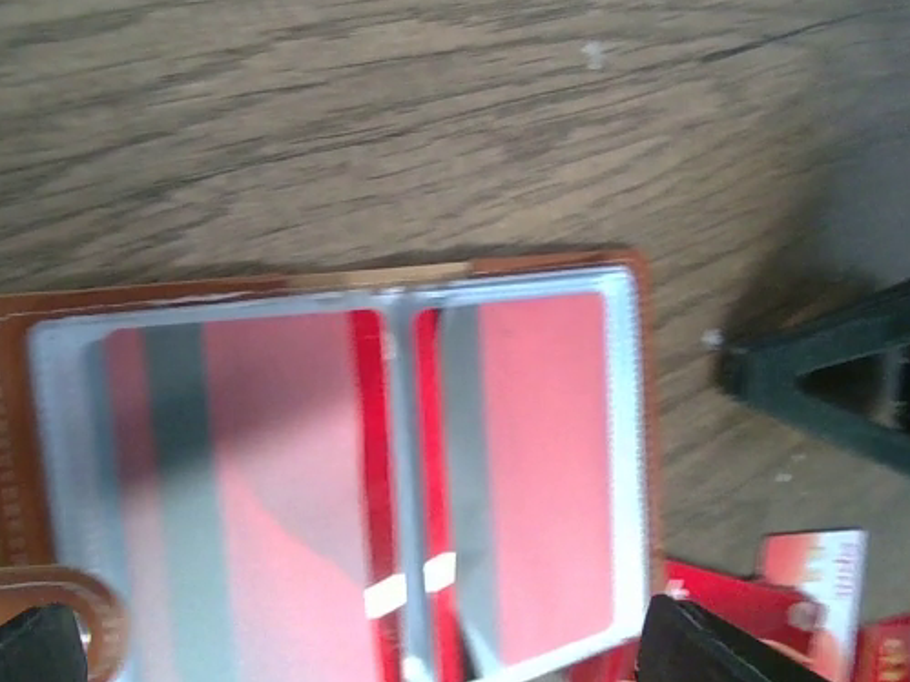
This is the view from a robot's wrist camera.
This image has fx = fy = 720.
gripper advance to level with the red card @ 887,679 ... 12 cm.
alignment offset from the gripper's centerline to the red card @ 887,679 ... Right by 20 cm and down by 14 cm.
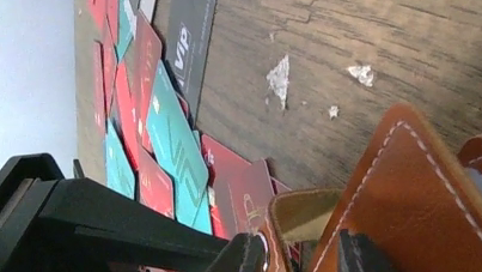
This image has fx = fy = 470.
gripper advance to level with the red card @ 96,44 ... 35 cm.
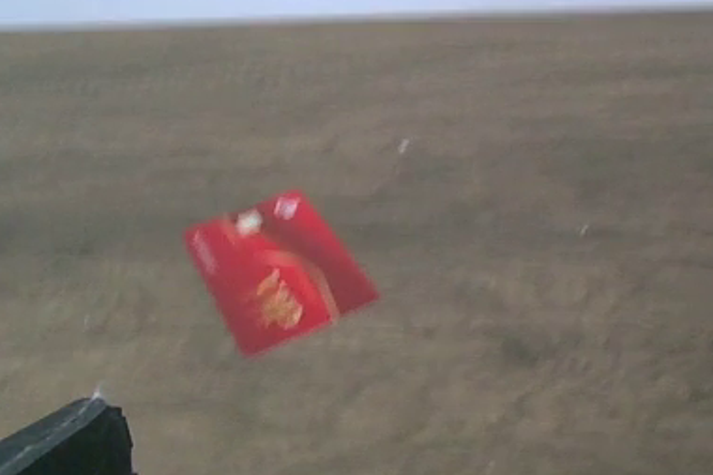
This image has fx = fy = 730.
gripper advance to level with the red credit card @ 282,276 ... 17 cm.
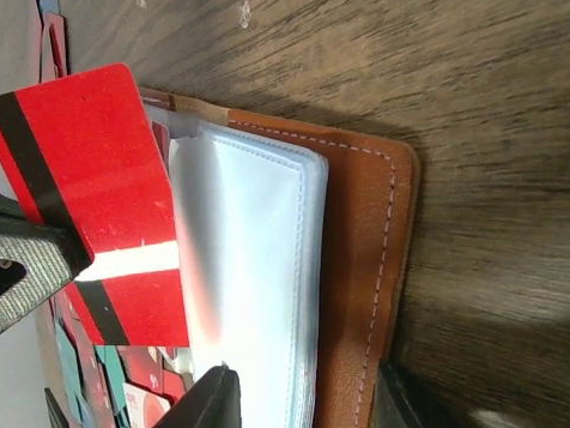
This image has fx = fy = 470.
gripper advance to level with the red credit card @ 72,140 ... 5 cm.
